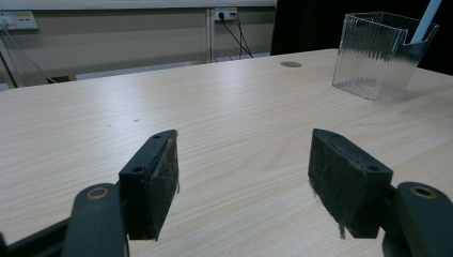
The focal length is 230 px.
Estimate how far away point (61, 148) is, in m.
0.244
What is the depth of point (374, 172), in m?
0.067
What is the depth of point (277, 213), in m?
0.180
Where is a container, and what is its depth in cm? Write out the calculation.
Location: (377, 53)
Edge pixels: (338, 46), (416, 65)
Size in the image = sqrt((416 - 338)**2 + (65 - 46)**2) = 80 px
Physical size ~ 12.5 cm
Distance from the camera = focal length * physical size / size in the image = 230 * 12.5 / 80 = 35.9 cm
